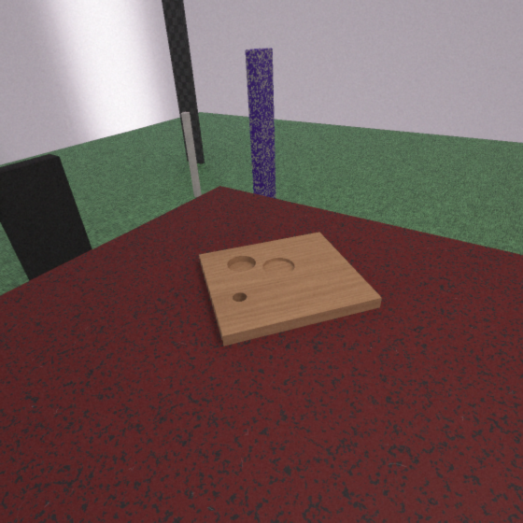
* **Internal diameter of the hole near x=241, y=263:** 31mm
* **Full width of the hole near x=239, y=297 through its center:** 14mm
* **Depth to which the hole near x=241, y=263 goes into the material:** 8mm
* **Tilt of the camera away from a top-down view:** 57 deg
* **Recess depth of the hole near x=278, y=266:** 4mm
